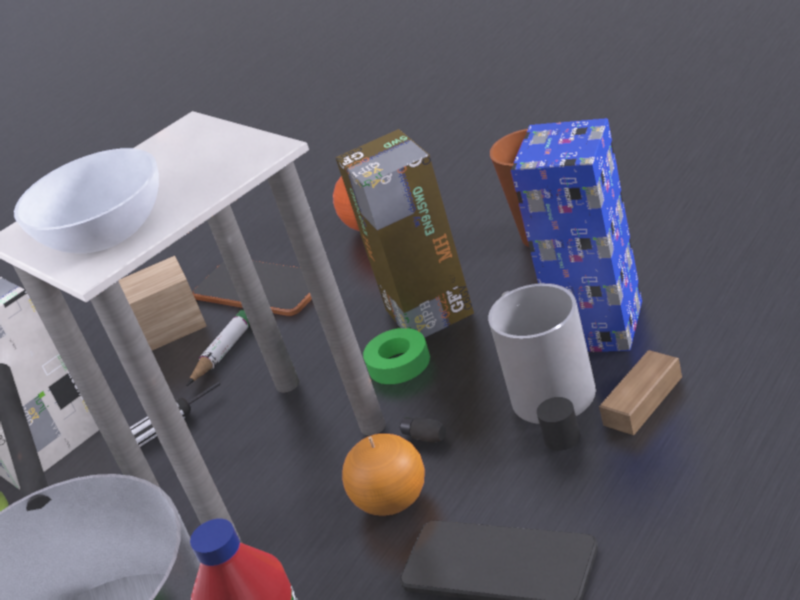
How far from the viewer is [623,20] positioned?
1705mm

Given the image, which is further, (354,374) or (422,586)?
(354,374)

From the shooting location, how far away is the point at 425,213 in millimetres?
1170

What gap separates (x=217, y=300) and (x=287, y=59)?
637 millimetres

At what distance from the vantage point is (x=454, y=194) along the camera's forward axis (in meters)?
1.445

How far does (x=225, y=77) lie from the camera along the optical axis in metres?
1.909

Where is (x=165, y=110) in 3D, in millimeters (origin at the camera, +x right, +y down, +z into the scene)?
(-349, -282, 1866)

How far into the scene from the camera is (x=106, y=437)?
43.13 inches

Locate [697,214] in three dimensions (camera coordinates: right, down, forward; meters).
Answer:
(0.304, -0.087, 1.284)

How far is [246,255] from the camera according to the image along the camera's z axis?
1.140 m

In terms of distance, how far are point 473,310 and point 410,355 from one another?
95 millimetres

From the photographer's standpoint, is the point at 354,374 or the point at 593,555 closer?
the point at 593,555

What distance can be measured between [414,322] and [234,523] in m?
0.269

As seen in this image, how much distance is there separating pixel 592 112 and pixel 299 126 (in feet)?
1.351

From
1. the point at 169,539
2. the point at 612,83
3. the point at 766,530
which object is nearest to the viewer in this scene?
the point at 766,530

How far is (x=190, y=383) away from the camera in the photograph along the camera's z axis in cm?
126.1

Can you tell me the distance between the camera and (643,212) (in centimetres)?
131.3

